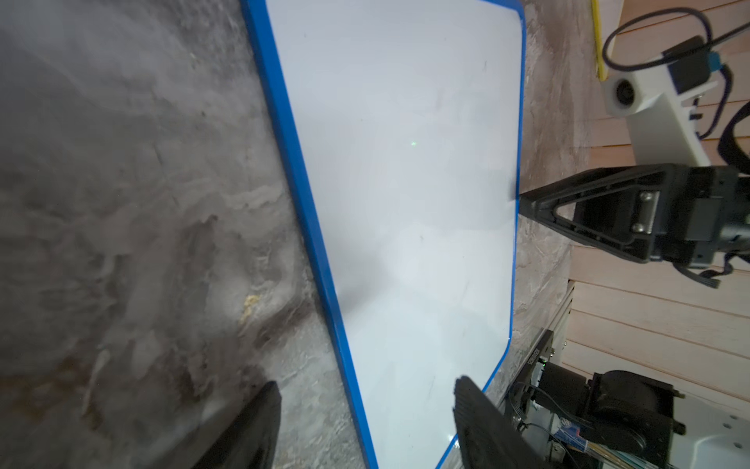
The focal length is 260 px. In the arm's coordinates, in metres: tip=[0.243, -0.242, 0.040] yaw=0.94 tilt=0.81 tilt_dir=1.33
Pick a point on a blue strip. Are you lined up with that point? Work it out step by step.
Blue strip: pixel (287, 129)
Spot straight below the gripper: (324, 355)
Offset right in the picture ≈ -0.014 m
Offset up in the picture ≈ 0.085 m
Picture right, in the arm's axes = (cos(yaw), sin(yaw)) = (cos(0.94), sin(0.94)) = (0.590, 0.808)
Picture up, in the arm's axes = (-sin(yaw), cos(yaw)) = (-0.808, 0.590)
Move = offset right × picture right + offset up × picture up = -0.014 × (0.590, 0.808) + 0.085 × (-0.808, 0.590) = (-0.077, 0.039) m
New position = tip + move = (0.243, -0.242) + (-0.077, 0.039) = (0.166, -0.203) m
Distance to move = √((-0.077)² + 0.039²) = 0.086 m
Lined up (within 0.02 m)? 0.086 ≥ 0.02, so no
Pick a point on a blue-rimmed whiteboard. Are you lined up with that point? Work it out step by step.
Blue-rimmed whiteboard: pixel (394, 80)
Spot straight below the gripper: (324, 355)
Offset right in the picture ≈ 0.036 m
Offset up in the picture ≈ 0.110 m
Picture right, in the arm's axes = (cos(yaw), sin(yaw)) = (cos(0.94), sin(0.94)) = (0.590, 0.808)
Picture up, in the arm's axes = (-sin(yaw), cos(yaw)) = (-0.808, 0.590)
Move = offset right × picture right + offset up × picture up = 0.036 × (0.590, 0.808) + 0.110 × (-0.808, 0.590) = (-0.068, 0.094) m
New position = tip + move = (0.243, -0.242) + (-0.068, 0.094) = (0.175, -0.148) m
Distance to move = √((-0.068)² + 0.094²) = 0.116 m
Lined up (within 0.02 m)? 0.116 ≥ 0.02, so no
